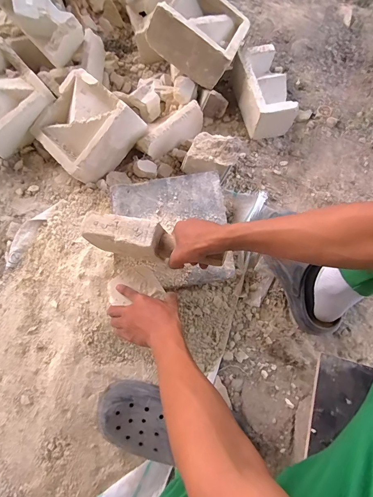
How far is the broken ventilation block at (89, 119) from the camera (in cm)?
75.4
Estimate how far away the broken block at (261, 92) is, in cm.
79.4
